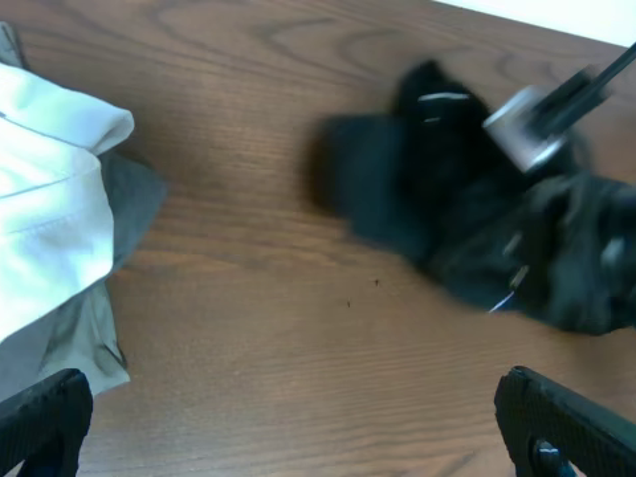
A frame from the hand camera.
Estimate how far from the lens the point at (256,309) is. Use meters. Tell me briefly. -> 0.356 metres, roughly.
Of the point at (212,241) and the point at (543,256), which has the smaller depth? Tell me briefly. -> The point at (543,256), I think.
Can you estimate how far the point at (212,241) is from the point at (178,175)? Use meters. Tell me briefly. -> approx 0.065 metres
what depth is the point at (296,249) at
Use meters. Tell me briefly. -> Depth: 0.387 metres.
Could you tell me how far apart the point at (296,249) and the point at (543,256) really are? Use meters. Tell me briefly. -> Approximately 0.199 metres.
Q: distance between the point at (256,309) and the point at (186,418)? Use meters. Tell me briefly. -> 0.098 metres or so.
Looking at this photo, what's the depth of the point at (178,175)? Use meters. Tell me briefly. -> Depth: 0.363 metres.
